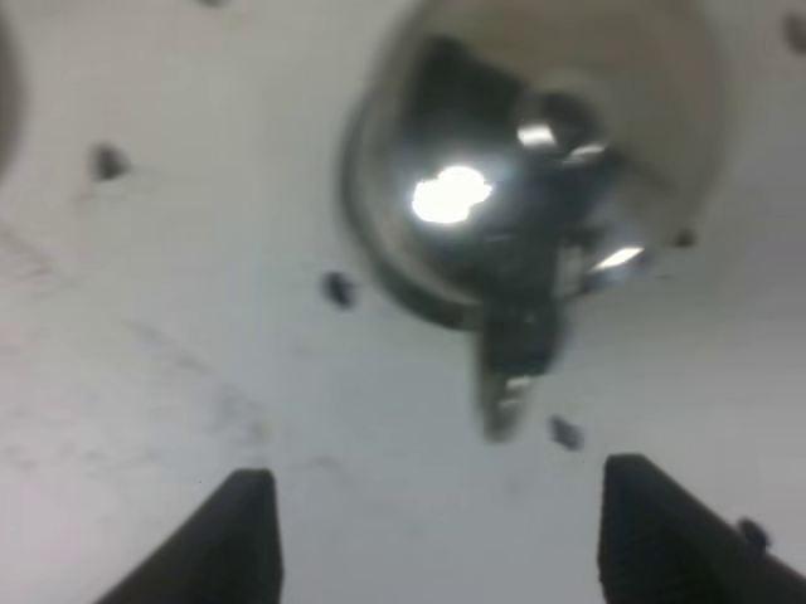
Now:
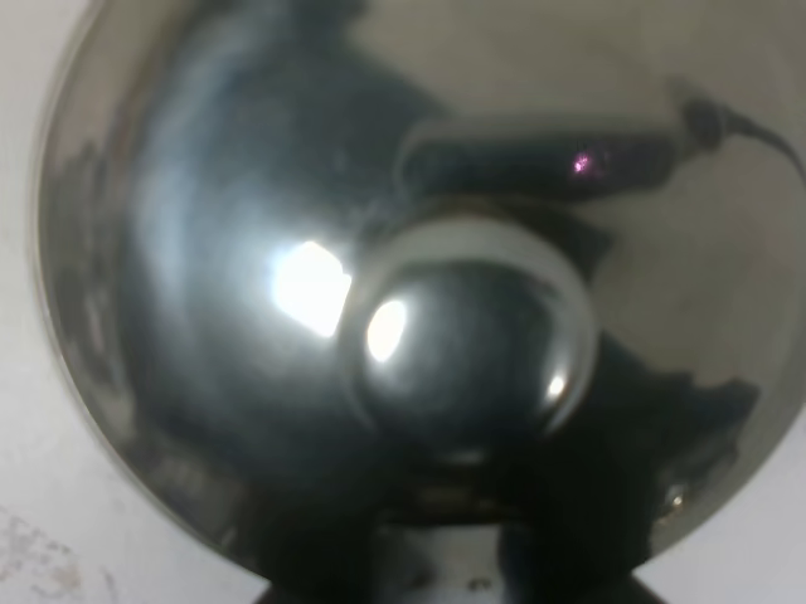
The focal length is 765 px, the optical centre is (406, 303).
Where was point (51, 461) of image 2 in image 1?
[263, 336]
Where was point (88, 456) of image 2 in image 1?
[288, 332]
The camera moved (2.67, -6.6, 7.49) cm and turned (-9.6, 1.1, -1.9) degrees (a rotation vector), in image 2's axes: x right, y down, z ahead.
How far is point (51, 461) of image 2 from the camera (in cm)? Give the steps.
Match in image 1: (263, 336)
Lens distortion: small
Without the rotation = (263, 336) rotated by (9.6, -1.1, 1.9) degrees = (248, 202)
Parallax in y = 202 - 461 = -259 px
Pixels from centre = 202 - 303 = -101 px
Depth = (focal length × move down - pixels from centre × move ahead) / parallax = (765 × (-6.6) - (-101) × 7.49) / (-259) = (-5049 - (-756.49)) / (-259) = -4292.51 / (-259) = 16.6 cm
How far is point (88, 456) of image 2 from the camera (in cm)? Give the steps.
Match in image 1: (288, 332)
Lens distortion: small
Without the rotation = (288, 332) rotated by (9.6, -1.1, 1.9) degrees = (273, 199)
Parallax in y = 199 - 456 = -257 px
Pixels from centre = 199 - 303 = -104 px
Depth = (focal length × move down - pixels from centre × move ahead) / parallax = (765 × (-6.6) - (-104) × 7.49) / (-257) = (-5049 - (-778.96)) / (-257) = -4270.04 / (-257) = 16.6 cm
